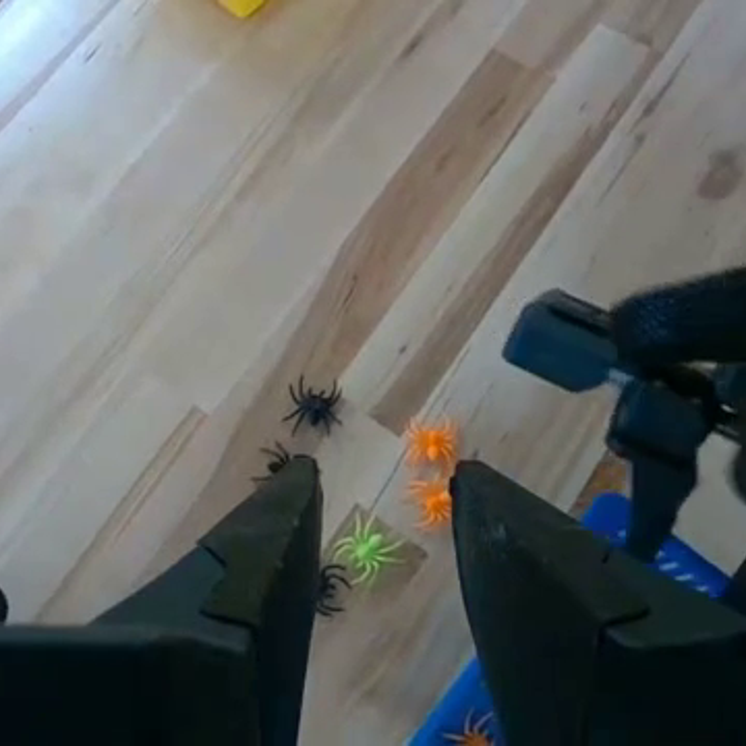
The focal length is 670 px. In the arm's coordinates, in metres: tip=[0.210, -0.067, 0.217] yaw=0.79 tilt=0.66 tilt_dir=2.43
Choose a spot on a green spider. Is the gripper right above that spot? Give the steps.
Green spider: pixel (369, 548)
Going straight down, the gripper lands at: (380, 559)
Offset right in the image ≈ -0.006 m
Offset up in the image ≈ 0.006 m
Image right, in the arm's axes = (cos(yaw), sin(yaw)) = (cos(0.79), sin(0.79)) = (0.704, 0.710)
Image up, in the arm's axes = (-sin(yaw), cos(yaw)) = (-0.710, 0.704)
Move = offset right × image right + offset up × image up = -0.006 × (0.704, 0.710) + 0.006 × (-0.710, 0.704) = (-0.008, 0.000) m
Goal = tip + move = (0.210, -0.067) + (-0.008, 0.000) = (0.202, -0.067) m
Distance to move = √((-0.008)² + 0.000²) = 0.008 m
Lined up (within 0.02 m)? 0.008 < 0.02, so yes
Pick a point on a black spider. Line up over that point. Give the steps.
Black spider: pixel (316, 405)
Going straight down, the gripper lands at: (380, 559)
Offset right in the image ≈ -0.031 m
Offset up in the image ≈ 0.079 m
Image right, in the arm's axes = (cos(yaw), sin(yaw)) = (cos(0.79), sin(0.79)) = (0.704, 0.710)
Image up, in the arm's axes = (-sin(yaw), cos(yaw)) = (-0.710, 0.704)
Move = offset right × image right + offset up × image up = -0.031 × (0.704, 0.710) + 0.079 × (-0.710, 0.704) = (-0.078, 0.034) m
Goal = tip + move = (0.210, -0.067) + (-0.078, 0.034) = (0.132, -0.033) m
Distance to move = √((-0.078)² + 0.034²) = 0.085 m
Lined up before moving (within 0.02 m)? 0.085 ≥ 0.02, so no
